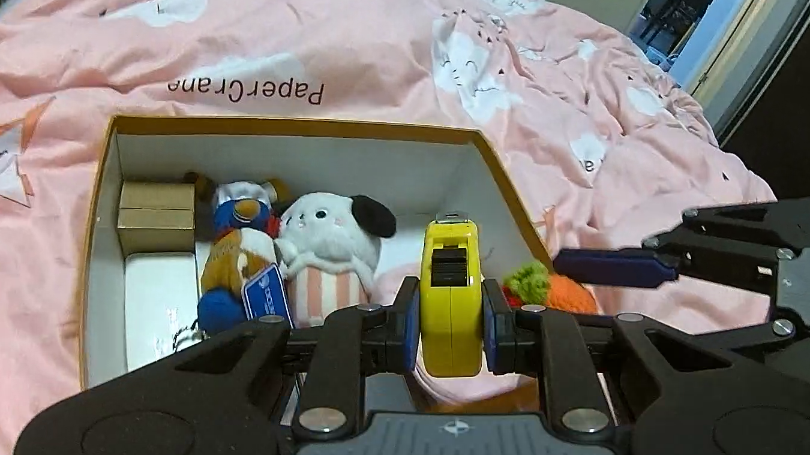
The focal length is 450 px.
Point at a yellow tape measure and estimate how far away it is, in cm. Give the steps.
Location: (450, 297)
Edge pixels: (420, 296), (482, 295)
Size in the image = sqrt((482 - 420)^2 + (296 - 295)^2) = 62 px
Physical size ≈ 1.8 cm
Distance = focal length * physical size / size in the image = 450 * 1.8 / 62 = 13.1 cm
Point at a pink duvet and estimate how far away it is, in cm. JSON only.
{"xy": [333, 21], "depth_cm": 48.5}
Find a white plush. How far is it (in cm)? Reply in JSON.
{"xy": [333, 244], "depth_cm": 29.8}
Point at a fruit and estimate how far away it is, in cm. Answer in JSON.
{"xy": [565, 292], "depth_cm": 18.7}
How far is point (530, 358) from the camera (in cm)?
10.2
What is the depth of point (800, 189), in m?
1.59
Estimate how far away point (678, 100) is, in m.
1.00
